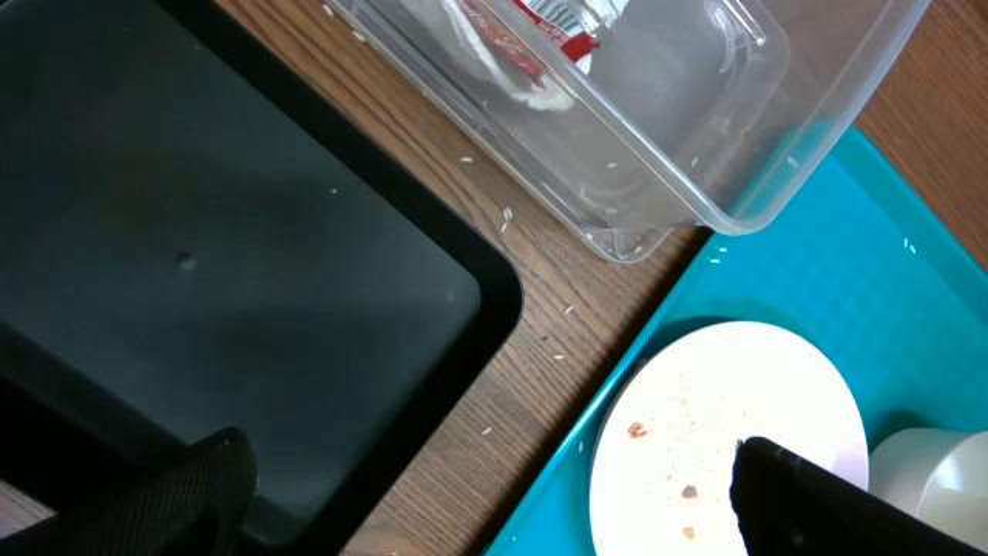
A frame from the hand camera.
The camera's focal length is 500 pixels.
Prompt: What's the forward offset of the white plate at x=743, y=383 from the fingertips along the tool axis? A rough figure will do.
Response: Roughly 7 inches.

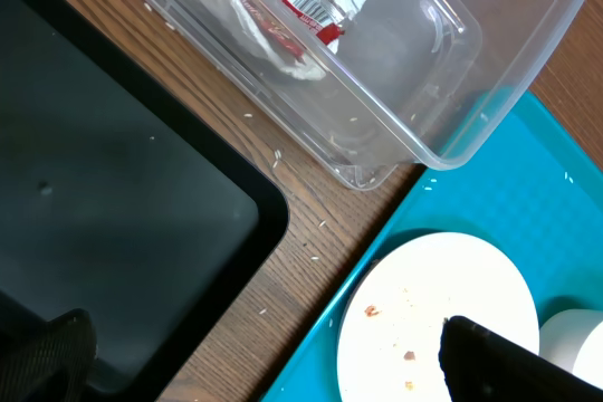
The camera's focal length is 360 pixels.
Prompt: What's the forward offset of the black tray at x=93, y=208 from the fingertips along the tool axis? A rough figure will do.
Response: Roughly 6 inches.

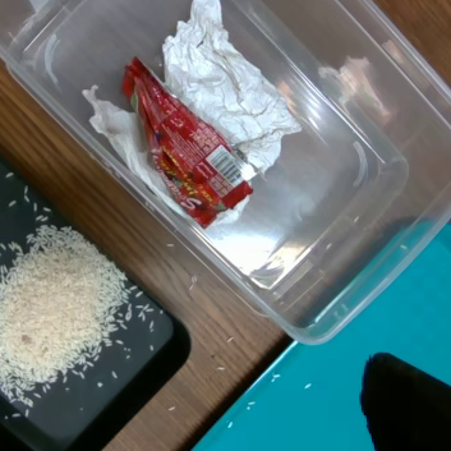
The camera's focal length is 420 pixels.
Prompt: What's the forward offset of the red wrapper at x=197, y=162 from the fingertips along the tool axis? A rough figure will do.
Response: Roughly 9 inches.

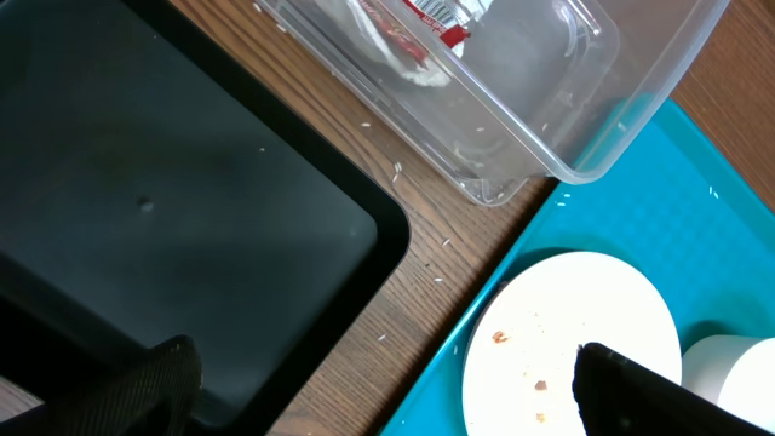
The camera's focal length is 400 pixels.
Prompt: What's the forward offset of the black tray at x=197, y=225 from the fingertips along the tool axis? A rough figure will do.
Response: Roughly 6 inches.

